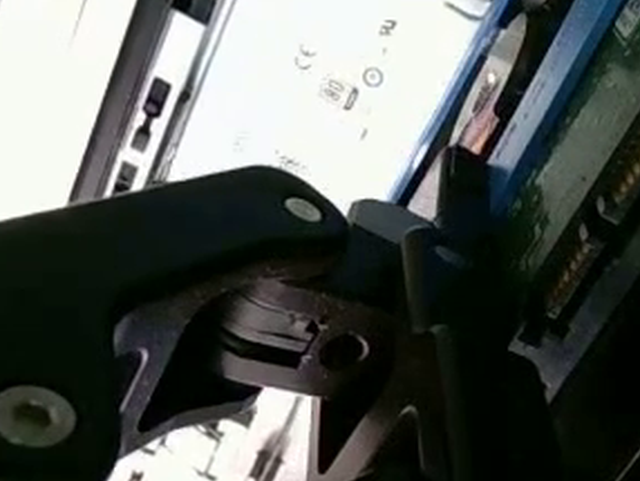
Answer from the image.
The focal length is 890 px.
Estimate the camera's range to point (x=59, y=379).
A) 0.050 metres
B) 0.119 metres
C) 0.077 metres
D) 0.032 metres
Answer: C
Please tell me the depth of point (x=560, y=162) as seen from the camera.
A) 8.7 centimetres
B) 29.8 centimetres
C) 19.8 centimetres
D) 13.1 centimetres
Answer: D
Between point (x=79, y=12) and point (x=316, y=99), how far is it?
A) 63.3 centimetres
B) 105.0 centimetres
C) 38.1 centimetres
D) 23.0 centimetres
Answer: D
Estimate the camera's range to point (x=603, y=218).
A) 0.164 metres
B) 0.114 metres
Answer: B
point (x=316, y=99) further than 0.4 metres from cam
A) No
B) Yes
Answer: A
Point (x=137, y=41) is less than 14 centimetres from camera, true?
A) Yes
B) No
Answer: B
